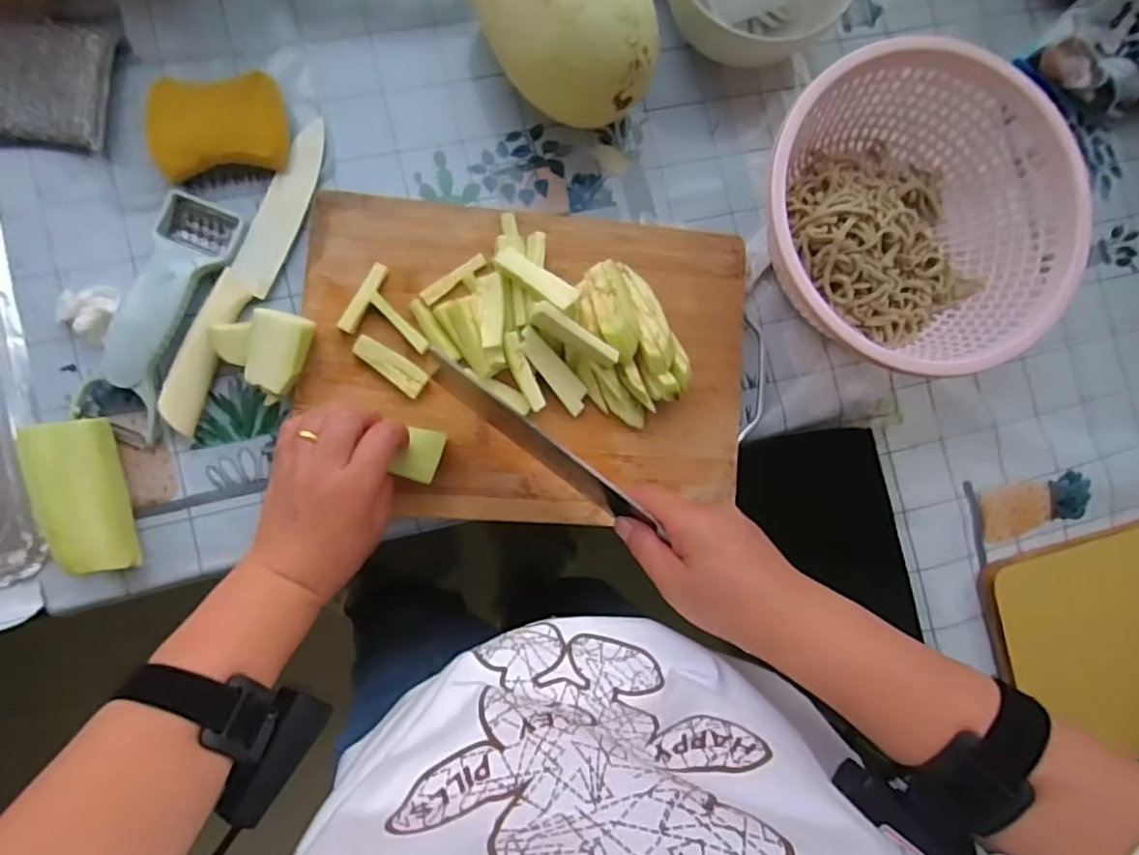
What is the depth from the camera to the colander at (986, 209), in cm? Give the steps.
Edges: (929, 35), (929, 376)
Physical size across the view ≈ 26.7 cm
Apparent size = 376 - 35 = 341 px
Focal length ≈ 610 px
Depth = focal length × physical size / apparent size = 610 × 26.7 / 341 = 47.8 cm
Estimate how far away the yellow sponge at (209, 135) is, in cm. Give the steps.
Edges: (145, 128), (289, 128)
Physical size across the view ≈ 10.7 cm
Apparent size = 289 - 145 = 144 px
Depth = focal length × physical size / apparent size = 610 × 10.7 / 144 = 45.3 cm
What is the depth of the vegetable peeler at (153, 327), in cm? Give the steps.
Edges: (222, 208), (118, 437)
Physical size across the view ≈ 18.1 cm
Apparent size = √((222 - 118)² + (437 - 208)²) = 252 px
Depth = focal length × physical size / apparent size = 610 × 18.1 / 252 = 43.8 cm
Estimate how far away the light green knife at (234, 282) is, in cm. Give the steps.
Edges: (324, 132), (167, 425)
Physical size across the view ≈ 24.5 cm
Apparent size = √((324 - 167)² + (425 - 132)²) = 332 px
Depth = focal length × physical size / apparent size = 610 × 24.5 / 332 = 45.0 cm
